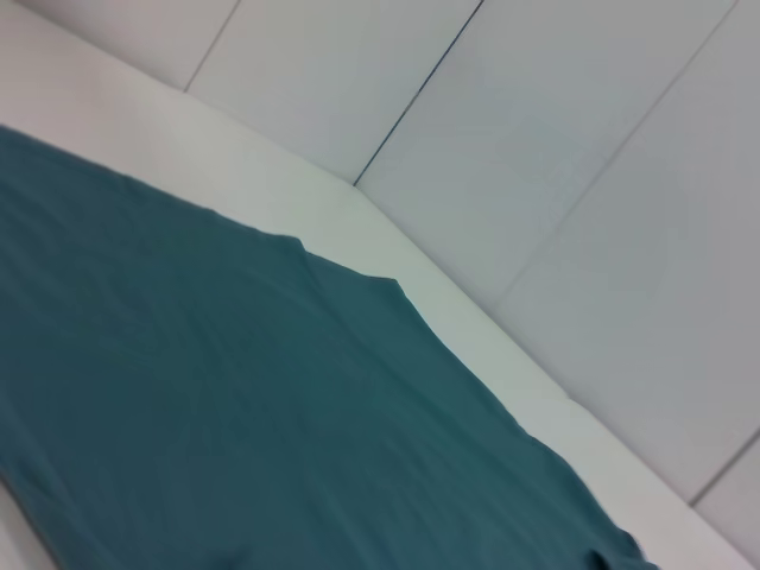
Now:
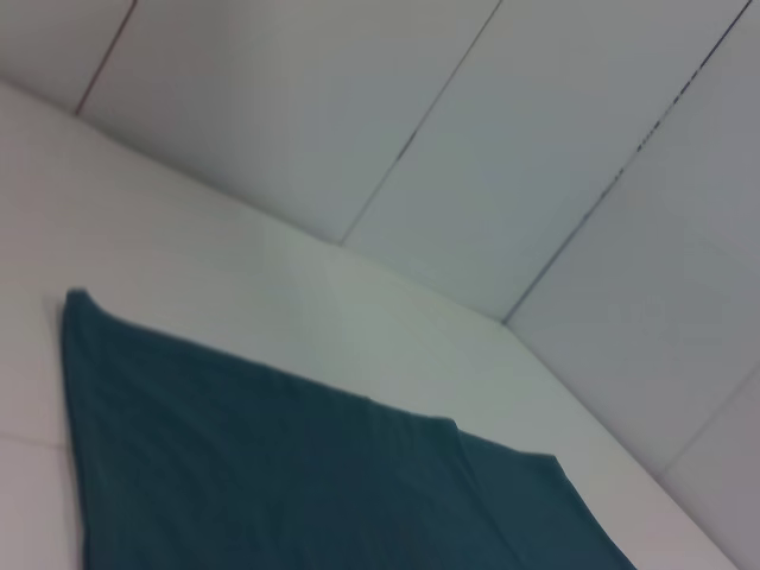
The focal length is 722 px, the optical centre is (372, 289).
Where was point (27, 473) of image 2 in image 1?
out of view
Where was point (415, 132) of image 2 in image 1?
out of view
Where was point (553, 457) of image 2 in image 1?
[395, 281]
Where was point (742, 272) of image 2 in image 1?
[565, 125]
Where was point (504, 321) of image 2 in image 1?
[354, 182]
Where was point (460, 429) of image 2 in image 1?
[306, 250]
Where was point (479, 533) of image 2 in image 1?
[319, 318]
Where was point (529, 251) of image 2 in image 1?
[377, 112]
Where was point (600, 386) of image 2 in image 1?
[441, 238]
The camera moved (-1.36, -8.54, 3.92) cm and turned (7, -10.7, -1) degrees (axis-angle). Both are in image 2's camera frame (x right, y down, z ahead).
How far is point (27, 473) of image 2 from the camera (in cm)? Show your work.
In image 1: out of view, so can't triangulate
Depth by eye ~ 33.2 cm
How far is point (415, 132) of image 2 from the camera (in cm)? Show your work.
In image 1: out of view, so can't triangulate
Depth by eye ~ 100.2 cm
